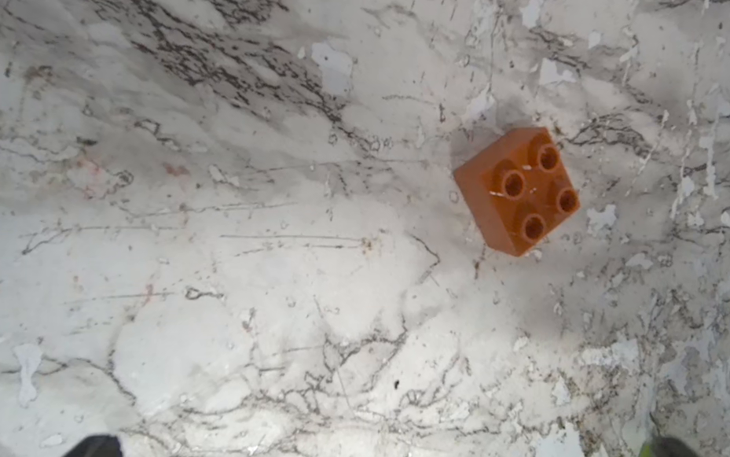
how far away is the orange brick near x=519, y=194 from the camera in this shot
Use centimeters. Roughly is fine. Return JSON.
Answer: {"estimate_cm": 17}
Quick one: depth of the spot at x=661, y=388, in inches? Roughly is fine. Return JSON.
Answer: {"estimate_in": 9}
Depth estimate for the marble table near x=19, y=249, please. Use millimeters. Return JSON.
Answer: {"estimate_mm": 152}
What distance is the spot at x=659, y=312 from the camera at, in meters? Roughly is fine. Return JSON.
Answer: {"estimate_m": 0.23}
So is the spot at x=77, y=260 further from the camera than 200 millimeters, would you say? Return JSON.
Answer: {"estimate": false}
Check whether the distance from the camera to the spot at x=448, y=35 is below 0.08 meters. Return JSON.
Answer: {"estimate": false}
